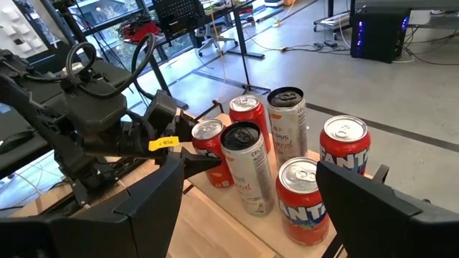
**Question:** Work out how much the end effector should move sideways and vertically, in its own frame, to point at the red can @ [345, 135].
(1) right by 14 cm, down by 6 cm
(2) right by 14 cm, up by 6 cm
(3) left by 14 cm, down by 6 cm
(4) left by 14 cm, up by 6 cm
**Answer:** 1

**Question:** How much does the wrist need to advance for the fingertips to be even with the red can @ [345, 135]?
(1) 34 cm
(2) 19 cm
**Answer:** 2

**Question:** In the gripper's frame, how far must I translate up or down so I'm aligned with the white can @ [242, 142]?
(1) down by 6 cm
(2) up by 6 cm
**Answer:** 1

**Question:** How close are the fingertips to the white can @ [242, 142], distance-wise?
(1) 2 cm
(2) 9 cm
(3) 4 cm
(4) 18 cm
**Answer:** 4

